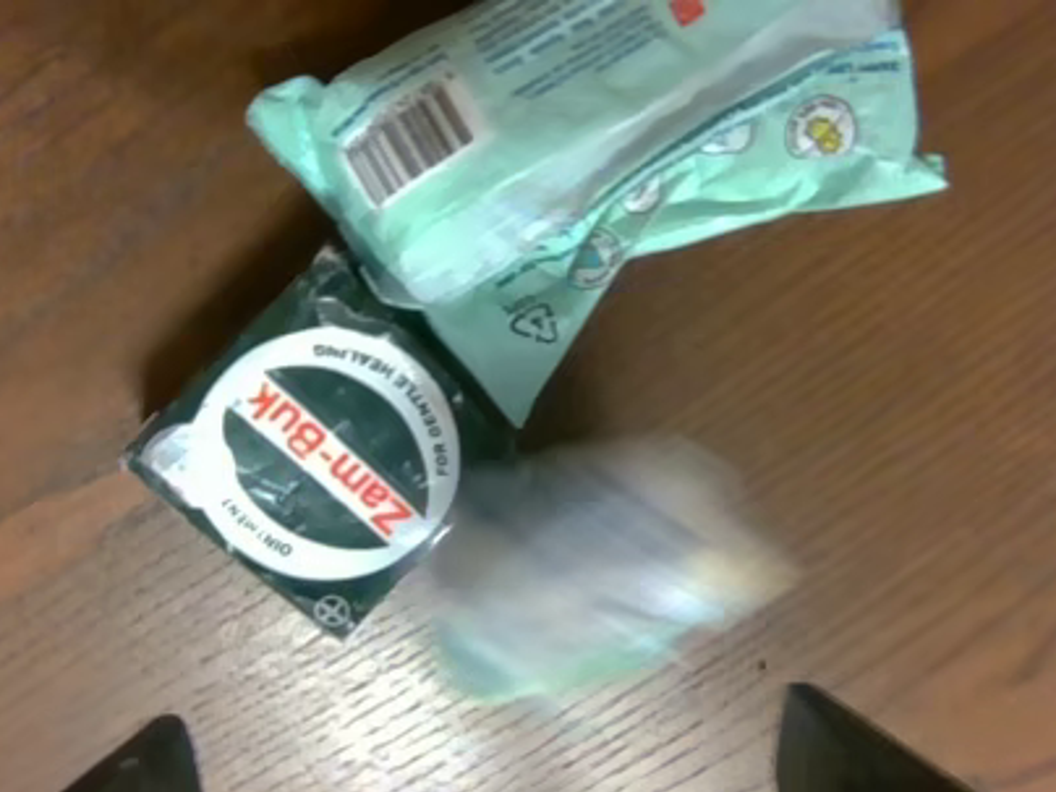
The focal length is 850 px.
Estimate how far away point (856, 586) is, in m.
0.24
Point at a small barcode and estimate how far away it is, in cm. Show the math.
Pixel: (416, 134)
Endpoints: (355, 178), (461, 105)
Span in pixels = √((461 − 355)² + (178 − 105)²) = 129 px
Physical span ≈ 2.3 cm
Depth = focal length × physical span / span in pixels = 850 × 2.3 / 129 = 15.2 cm
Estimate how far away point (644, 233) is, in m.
0.18
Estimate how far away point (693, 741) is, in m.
0.25
